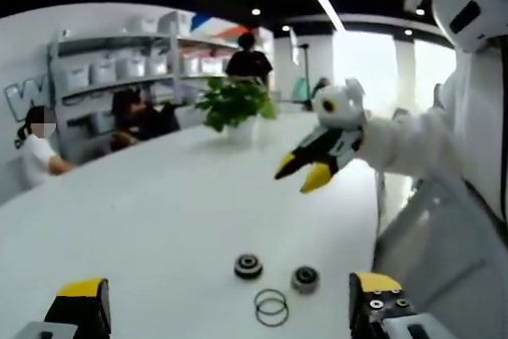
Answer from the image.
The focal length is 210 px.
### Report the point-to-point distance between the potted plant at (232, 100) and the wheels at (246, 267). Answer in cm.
70.2 cm.

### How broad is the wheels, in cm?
4.0 cm.

